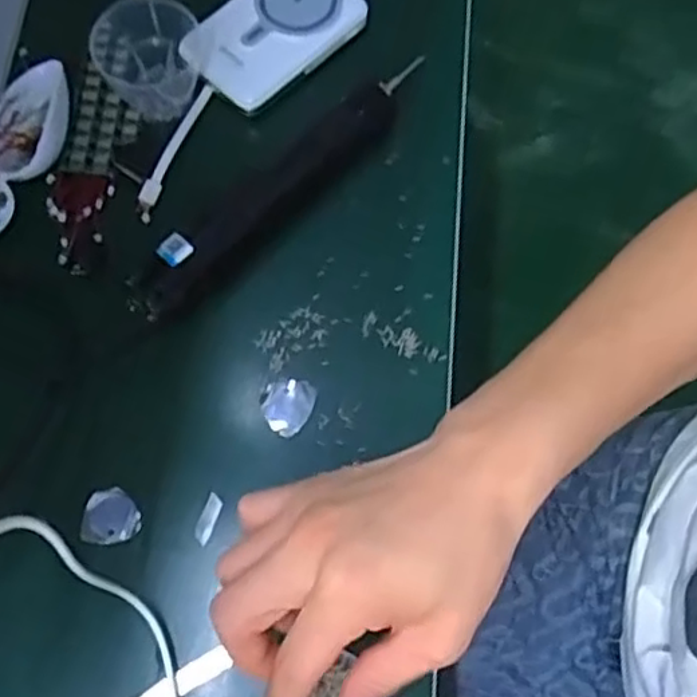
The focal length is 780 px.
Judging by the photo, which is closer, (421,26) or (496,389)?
(496,389)

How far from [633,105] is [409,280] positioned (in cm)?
108.2

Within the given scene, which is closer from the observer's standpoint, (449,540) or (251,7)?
(449,540)

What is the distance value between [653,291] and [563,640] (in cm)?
29.3

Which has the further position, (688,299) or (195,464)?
(195,464)

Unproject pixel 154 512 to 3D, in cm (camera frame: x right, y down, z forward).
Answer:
(-10.6, 9.0, 41.8)

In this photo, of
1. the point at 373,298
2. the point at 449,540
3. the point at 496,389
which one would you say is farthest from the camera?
the point at 373,298

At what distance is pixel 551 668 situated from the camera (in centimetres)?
54.3

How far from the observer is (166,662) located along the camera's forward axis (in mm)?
385

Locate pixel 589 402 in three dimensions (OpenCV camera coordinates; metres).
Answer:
(0.104, 0.024, 0.340)

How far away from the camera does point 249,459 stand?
0.431 meters

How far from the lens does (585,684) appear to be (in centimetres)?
54.7

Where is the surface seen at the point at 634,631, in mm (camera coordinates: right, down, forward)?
(173, 172, 469)

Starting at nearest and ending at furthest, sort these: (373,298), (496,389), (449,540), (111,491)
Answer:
(449,540) < (496,389) < (111,491) < (373,298)

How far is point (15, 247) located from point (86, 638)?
23.0 centimetres

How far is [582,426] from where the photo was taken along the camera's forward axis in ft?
1.106

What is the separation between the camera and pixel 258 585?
1.037 feet

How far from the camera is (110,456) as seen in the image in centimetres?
43.0

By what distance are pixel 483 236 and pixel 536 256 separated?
10.8 centimetres

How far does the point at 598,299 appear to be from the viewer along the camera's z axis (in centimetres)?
36.3

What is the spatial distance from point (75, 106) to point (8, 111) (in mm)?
41

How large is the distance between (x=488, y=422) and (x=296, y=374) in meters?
0.146

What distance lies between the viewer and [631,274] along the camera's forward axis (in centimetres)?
36.7
